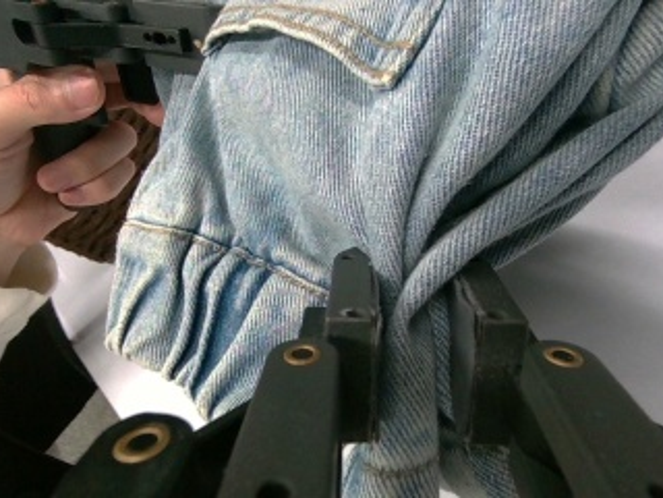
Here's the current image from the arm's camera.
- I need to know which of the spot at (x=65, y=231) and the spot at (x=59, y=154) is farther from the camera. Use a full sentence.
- Of the spot at (x=65, y=231) and the spot at (x=59, y=154), the more remote from the camera is the spot at (x=65, y=231).
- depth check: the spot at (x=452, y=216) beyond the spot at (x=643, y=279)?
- nope
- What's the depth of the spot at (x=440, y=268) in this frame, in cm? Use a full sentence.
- The distance between the lens and the spot at (x=440, y=268) is 8.5 cm.
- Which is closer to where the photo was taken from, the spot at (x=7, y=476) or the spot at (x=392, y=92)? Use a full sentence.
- Depth-wise, of the spot at (x=7, y=476) and the spot at (x=392, y=92), the nearer is the spot at (x=392, y=92).
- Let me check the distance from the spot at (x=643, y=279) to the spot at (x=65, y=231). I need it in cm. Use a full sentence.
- Taking depth into account, the spot at (x=643, y=279) and the spot at (x=65, y=231) are 38.6 cm apart.
